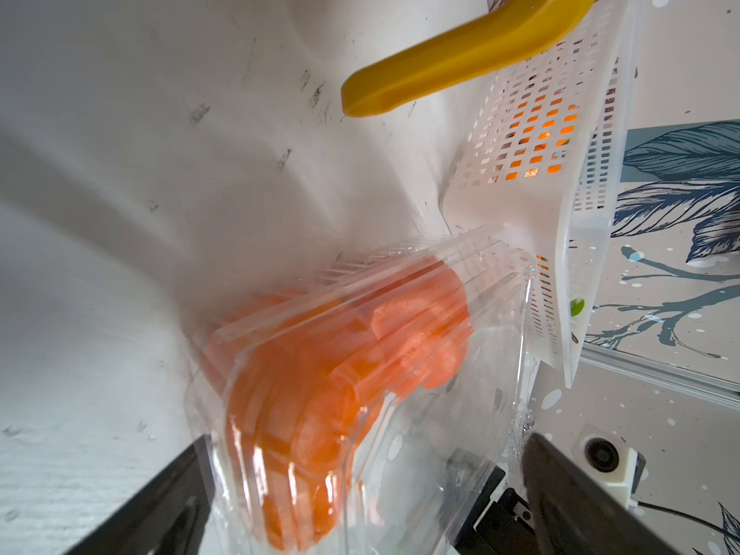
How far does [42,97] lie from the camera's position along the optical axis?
88mm

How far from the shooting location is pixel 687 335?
629 mm

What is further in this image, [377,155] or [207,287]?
[377,155]

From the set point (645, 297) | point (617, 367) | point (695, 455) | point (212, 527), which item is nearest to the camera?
point (212, 527)

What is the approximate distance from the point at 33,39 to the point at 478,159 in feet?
0.831

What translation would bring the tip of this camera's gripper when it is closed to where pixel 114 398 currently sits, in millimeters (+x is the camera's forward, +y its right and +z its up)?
(19, -93, 7)

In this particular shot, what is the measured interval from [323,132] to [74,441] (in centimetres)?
15.7

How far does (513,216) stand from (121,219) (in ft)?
0.689

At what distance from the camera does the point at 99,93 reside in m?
0.096

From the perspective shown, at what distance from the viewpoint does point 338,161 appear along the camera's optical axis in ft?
0.577

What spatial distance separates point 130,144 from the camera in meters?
0.105

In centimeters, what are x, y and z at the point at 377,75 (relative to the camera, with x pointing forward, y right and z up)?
(11.3, 0.3, 6.9)

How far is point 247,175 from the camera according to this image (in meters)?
0.137

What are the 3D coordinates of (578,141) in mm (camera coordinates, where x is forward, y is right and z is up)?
(192, 129, 79)

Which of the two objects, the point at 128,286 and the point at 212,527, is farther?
the point at 212,527

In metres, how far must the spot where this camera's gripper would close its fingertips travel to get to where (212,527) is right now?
0.121

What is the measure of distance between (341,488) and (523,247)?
18.2cm

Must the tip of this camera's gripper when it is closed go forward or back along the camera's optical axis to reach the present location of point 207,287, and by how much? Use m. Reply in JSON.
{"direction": "forward", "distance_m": 0.037}

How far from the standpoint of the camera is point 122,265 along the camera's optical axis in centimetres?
10.9

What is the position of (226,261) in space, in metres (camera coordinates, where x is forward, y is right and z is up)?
(0.138, -0.063, 0.007)

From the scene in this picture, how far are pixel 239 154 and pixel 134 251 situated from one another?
54 millimetres

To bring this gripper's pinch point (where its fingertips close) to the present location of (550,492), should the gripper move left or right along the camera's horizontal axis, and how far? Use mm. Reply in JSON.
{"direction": "right", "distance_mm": 47}

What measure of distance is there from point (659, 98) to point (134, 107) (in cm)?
46.0

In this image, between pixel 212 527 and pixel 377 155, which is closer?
pixel 212 527

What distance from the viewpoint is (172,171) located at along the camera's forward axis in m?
0.116

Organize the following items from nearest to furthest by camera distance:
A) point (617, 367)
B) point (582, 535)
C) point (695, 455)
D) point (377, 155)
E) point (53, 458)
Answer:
point (582, 535)
point (53, 458)
point (377, 155)
point (695, 455)
point (617, 367)

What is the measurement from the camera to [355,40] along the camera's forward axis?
16.8 cm
